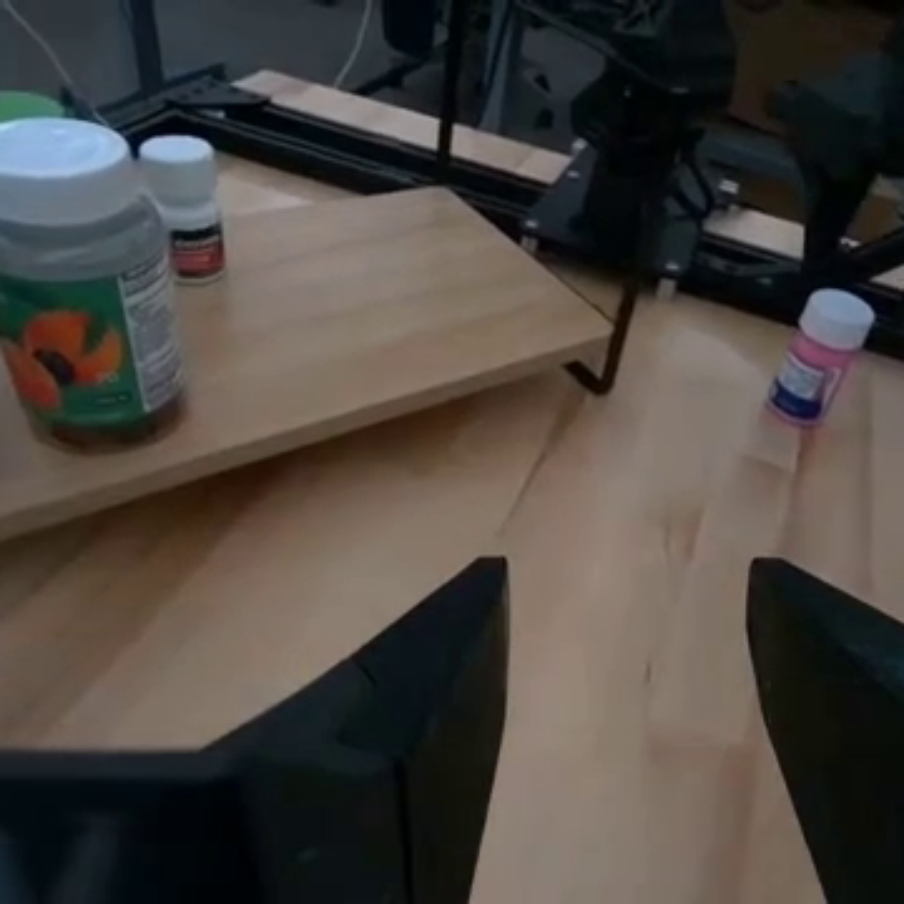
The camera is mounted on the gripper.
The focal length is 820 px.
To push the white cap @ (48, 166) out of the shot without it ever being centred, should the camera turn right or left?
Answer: right
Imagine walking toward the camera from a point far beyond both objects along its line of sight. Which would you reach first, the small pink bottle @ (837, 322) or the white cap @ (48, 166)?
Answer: the small pink bottle
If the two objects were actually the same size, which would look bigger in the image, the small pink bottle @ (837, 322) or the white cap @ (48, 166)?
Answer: the white cap
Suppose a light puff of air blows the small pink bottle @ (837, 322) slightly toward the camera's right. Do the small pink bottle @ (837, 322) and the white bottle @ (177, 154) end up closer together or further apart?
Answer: further apart
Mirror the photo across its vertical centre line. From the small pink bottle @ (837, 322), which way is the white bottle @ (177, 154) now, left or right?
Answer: right
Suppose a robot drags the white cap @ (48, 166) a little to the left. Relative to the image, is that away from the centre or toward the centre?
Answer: away from the centre
